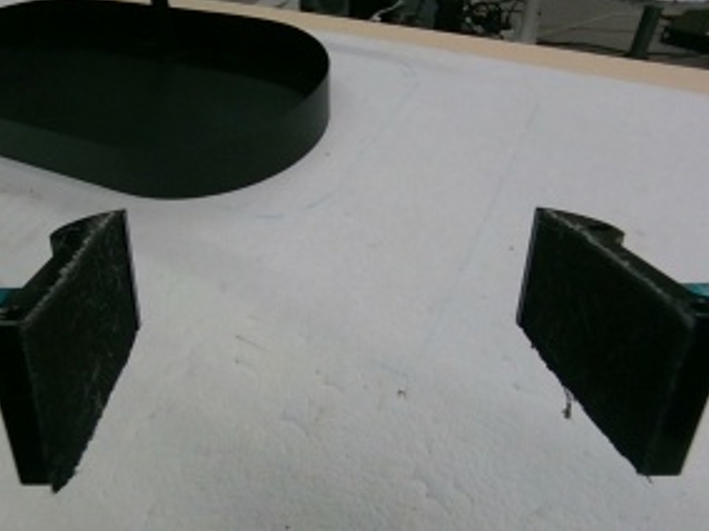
Q1. Tell me how far into the scene pixel (452, 196) sits, measured from the camera. In centimeters, please. Round it. Return JSON.
A1. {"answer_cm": 27}

Q2. Tell me how far into the scene pixel (655, 519) sits, measured from the camera. In centimeters, please. Round it. Return JSON.
A2. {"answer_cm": 16}

Q3. Tell me how far into the scene pixel (377, 144) sits, measured from the camera. In centimeters, please. Round it. Return JSON.
A3. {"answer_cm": 30}

Q4. Tell me how far into the scene pixel (509, 522) sits, measured from the camera. In centimeters, please. Round it. Return JSON.
A4. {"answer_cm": 16}

Q5. Tell me how far into the scene pixel (372, 6) sits, measured from the camera. In centimeters, please. Round it. Return JSON.
A5. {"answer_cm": 157}

